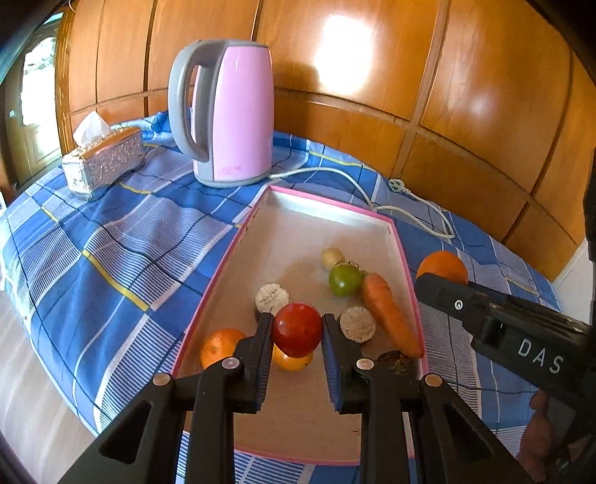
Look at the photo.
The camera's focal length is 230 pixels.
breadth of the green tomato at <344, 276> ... 3 cm.
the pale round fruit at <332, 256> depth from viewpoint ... 24 cm.
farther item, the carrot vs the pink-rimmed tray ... The pink-rimmed tray.
